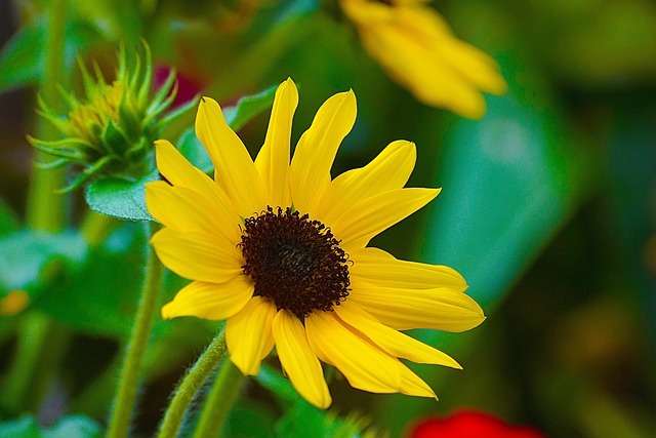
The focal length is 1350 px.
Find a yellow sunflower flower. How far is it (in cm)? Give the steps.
Pixel: (302, 251)
Edge pixels: (161, 141), (456, 365)
Apparent span = √((456 − 161)² + (365 − 141)²) = 370 px
Physical span ≈ 7.8 cm
Depth = focal length × physical span / apparent span = 1350 × 7.8 / 370 = 28.5 cm
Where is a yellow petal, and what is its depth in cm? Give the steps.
Pixel: (417, 307)
Edge pixels: (349, 297), (484, 317)
Apparent span = √((484 − 349)² + (317 − 297)²) = 136 px
Physical span ≈ 2.9 cm
Depth = focal length × physical span / apparent span = 1350 × 2.9 / 136 = 28.8 cm
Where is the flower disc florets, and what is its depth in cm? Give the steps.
Pixel: (294, 262)
Edge pixels: (247, 219), (339, 302)
Apparent span = √((339 − 247)² + (302 − 219)²) = 124 px
Physical span ≈ 2.6 cm
Depth = focal length × physical span / apparent span = 1350 × 2.6 / 124 = 28.3 cm
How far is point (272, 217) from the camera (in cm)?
28.9
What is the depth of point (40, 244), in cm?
39.6
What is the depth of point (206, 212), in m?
0.268
